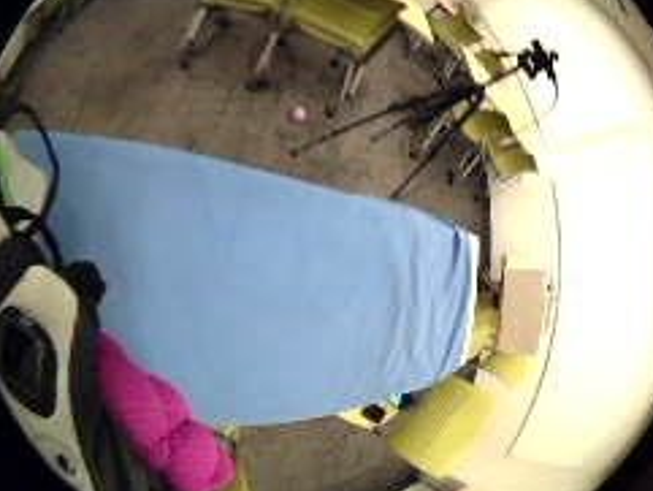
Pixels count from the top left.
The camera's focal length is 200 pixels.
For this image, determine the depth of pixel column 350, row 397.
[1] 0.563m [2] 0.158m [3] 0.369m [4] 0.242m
[3] 0.369m
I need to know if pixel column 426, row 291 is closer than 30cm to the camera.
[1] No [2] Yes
[1] No
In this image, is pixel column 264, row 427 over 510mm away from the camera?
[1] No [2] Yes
[2] Yes
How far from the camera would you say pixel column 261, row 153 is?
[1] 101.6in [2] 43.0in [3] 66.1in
[2] 43.0in
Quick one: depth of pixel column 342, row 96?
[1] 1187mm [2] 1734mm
[1] 1187mm
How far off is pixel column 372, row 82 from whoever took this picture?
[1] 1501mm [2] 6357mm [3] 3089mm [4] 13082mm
[1] 1501mm
